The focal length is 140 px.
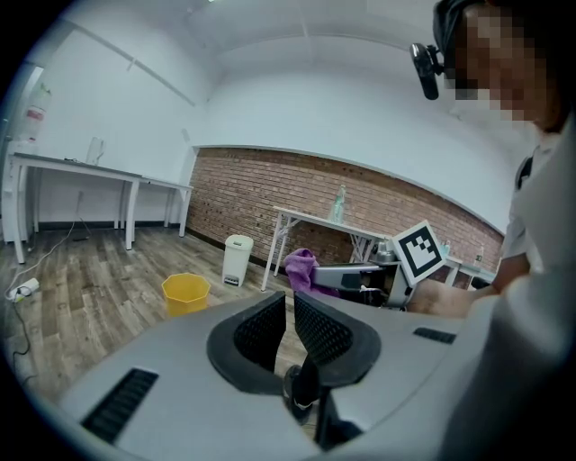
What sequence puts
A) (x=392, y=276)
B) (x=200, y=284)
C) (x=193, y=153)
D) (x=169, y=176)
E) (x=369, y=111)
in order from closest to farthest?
(x=392, y=276)
(x=200, y=284)
(x=369, y=111)
(x=169, y=176)
(x=193, y=153)

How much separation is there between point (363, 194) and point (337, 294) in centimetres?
146.3

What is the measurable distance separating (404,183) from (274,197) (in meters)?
1.543

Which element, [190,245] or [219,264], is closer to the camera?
[219,264]

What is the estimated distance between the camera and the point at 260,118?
4.892 feet

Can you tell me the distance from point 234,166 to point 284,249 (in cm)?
131.0

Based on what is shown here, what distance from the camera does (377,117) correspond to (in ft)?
3.841

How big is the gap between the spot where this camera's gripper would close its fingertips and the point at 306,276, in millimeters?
69

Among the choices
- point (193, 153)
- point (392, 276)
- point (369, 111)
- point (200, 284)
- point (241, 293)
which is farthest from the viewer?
point (193, 153)

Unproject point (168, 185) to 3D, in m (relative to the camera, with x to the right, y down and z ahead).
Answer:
(-1.438, -0.511, 1.293)

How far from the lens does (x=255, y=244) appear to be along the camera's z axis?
5.427 feet

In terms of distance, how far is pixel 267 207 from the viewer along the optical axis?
1601mm

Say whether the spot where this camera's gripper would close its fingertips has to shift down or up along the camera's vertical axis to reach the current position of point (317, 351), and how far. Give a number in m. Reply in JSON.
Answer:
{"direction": "down", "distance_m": 0.035}

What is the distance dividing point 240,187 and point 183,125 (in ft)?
4.749

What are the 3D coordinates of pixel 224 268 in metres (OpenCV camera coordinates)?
(-0.533, 0.352, 1.061)

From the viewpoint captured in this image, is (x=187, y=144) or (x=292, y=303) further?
(x=187, y=144)

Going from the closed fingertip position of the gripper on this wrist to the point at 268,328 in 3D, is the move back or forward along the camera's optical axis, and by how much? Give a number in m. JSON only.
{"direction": "back", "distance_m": 0.029}

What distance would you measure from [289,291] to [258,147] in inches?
66.32

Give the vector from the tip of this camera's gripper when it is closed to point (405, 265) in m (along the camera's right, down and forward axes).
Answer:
(0.132, -0.008, 0.019)

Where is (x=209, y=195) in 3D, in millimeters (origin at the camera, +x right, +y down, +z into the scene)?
(-1153, -462, 1812)

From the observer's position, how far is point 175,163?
1.604m

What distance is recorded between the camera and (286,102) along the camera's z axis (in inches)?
55.58

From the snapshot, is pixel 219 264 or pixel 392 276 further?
pixel 219 264

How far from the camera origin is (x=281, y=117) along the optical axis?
4.701 feet

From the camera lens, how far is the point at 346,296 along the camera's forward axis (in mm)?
186

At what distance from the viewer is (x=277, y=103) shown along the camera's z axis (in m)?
1.437

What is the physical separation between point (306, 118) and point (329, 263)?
1.735 m
